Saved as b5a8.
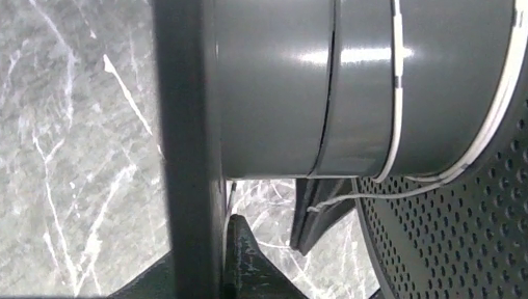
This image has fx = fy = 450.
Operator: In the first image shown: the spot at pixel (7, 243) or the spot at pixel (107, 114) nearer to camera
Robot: The spot at pixel (7, 243).
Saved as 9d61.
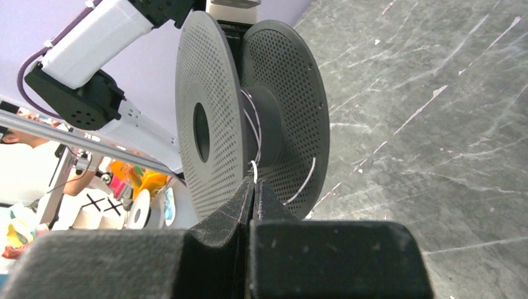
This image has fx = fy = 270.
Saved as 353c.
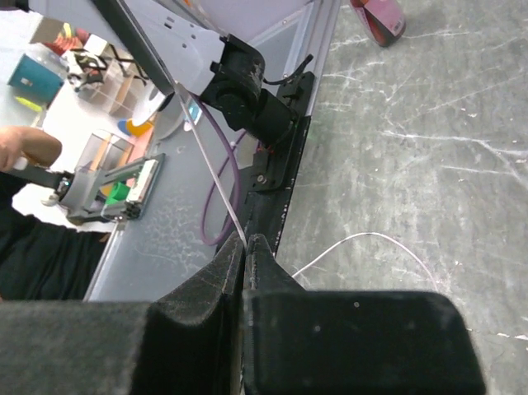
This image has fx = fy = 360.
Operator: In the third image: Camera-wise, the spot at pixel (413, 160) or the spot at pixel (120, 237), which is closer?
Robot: The spot at pixel (413, 160).
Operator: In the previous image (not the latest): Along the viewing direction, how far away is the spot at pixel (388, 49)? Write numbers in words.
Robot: Nineteen inches.
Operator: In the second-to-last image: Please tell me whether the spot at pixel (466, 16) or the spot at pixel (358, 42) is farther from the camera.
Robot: The spot at pixel (358, 42).
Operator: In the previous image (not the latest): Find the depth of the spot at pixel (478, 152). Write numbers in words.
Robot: Thirteen inches.
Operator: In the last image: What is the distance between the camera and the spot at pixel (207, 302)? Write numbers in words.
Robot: Three inches.
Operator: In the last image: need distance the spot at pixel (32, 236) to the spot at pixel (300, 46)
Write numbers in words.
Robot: Thirty-nine inches.
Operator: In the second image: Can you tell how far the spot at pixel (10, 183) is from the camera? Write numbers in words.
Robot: One hundred five inches.
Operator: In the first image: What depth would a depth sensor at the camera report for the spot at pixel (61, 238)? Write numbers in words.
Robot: Seventeen inches.
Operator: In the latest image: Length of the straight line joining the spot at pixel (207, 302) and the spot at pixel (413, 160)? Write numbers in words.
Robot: Thirteen inches.
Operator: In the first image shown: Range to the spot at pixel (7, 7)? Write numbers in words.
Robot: Eighteen inches.
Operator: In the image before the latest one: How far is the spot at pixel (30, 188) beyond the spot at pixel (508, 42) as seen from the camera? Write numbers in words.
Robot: Ninety-five inches.
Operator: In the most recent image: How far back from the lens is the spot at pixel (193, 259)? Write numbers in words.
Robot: Twenty-two inches.
